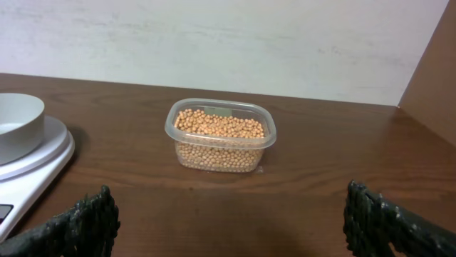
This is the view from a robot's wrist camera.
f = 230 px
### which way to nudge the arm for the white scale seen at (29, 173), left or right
left

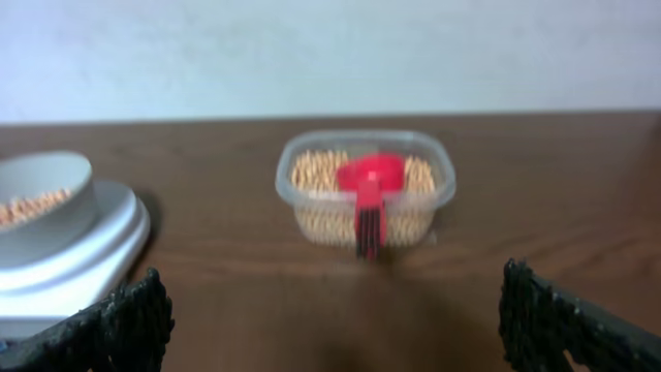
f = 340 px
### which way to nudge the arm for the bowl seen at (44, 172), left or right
left

